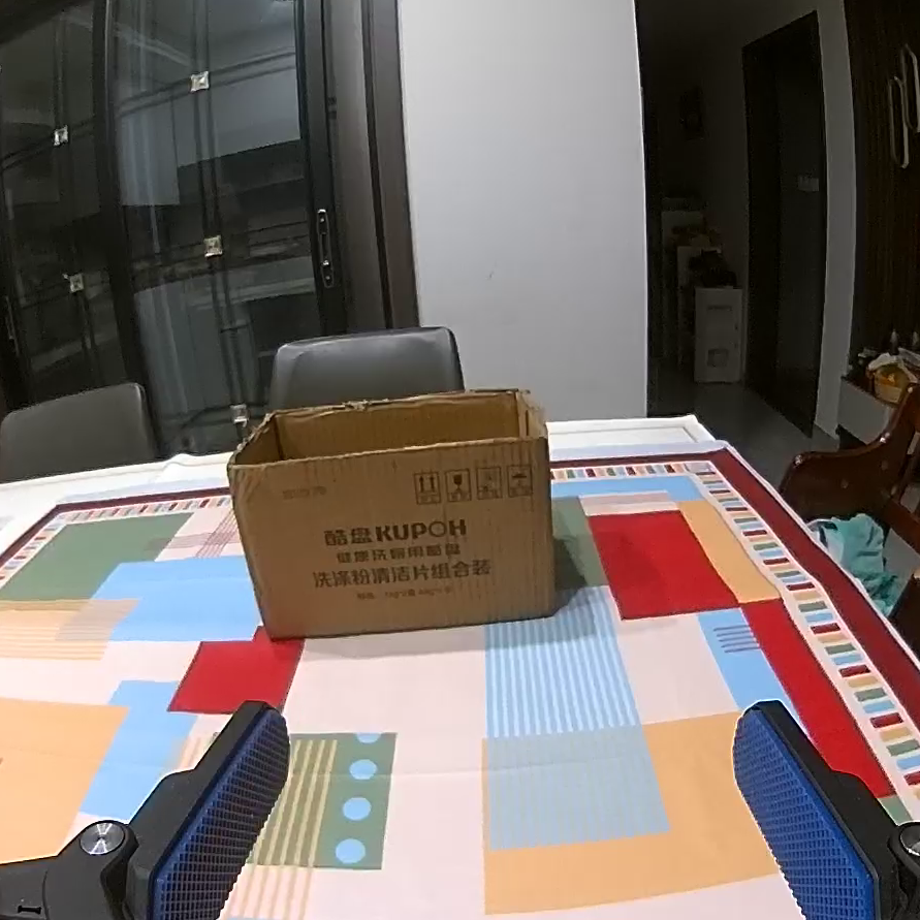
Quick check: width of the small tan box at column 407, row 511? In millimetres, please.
230 mm
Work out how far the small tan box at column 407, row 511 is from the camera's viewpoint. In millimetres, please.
447 mm
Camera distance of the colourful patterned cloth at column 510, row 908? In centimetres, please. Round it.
28 cm
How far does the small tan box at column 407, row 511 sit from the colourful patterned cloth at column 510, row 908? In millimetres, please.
272 mm
